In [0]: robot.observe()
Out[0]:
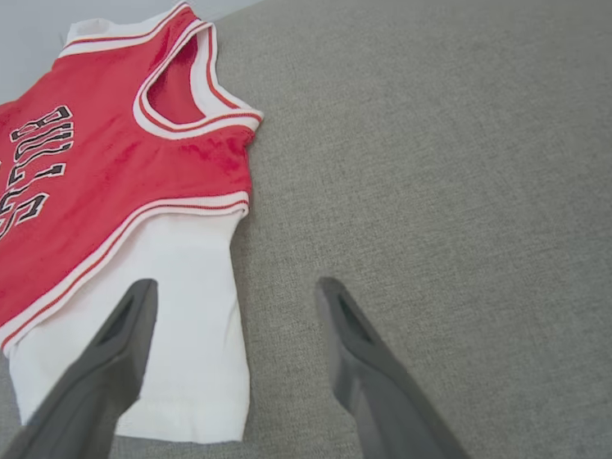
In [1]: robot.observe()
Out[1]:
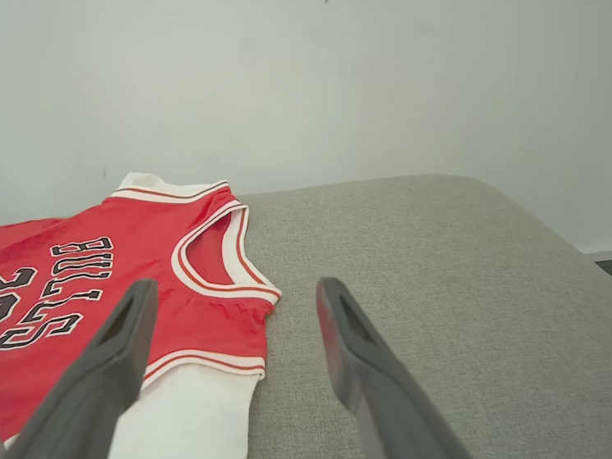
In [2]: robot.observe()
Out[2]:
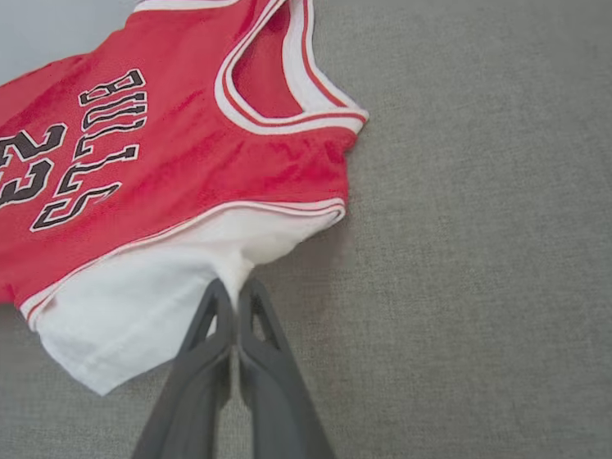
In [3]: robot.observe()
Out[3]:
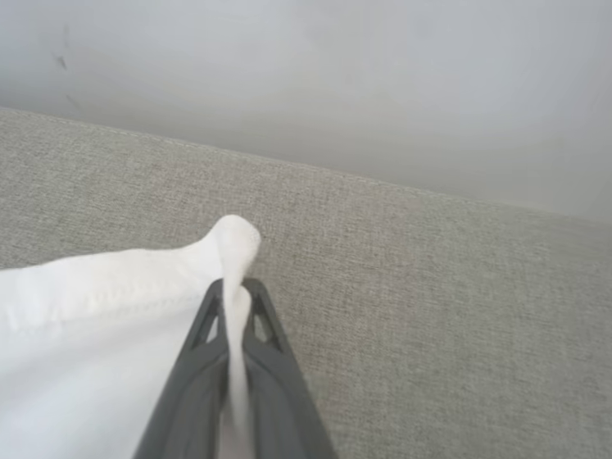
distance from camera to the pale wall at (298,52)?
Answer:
28.7 cm
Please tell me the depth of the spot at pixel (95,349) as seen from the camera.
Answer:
13.5 cm
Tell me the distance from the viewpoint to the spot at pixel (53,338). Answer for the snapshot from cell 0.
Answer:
18.4 cm
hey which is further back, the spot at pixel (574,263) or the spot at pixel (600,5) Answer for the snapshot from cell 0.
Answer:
The spot at pixel (600,5)
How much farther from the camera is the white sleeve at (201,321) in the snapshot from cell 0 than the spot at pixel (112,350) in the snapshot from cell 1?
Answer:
9.8 cm
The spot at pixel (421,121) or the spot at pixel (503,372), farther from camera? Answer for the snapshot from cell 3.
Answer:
The spot at pixel (421,121)
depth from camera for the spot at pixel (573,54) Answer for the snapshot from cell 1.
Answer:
65.2 cm
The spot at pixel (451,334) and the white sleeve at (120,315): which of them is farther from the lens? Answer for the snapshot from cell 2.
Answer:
The spot at pixel (451,334)
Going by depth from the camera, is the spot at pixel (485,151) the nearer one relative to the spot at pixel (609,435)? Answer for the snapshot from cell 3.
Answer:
No
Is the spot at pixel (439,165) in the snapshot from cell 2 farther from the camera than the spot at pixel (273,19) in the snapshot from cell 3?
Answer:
No
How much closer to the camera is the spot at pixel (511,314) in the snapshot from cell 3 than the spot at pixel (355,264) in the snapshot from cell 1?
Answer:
16.5 cm
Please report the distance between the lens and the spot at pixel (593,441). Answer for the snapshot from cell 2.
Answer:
14.9 cm
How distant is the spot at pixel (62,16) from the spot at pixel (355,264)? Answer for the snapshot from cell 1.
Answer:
53.1 cm
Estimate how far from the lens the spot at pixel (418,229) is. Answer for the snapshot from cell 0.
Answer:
19.4 cm
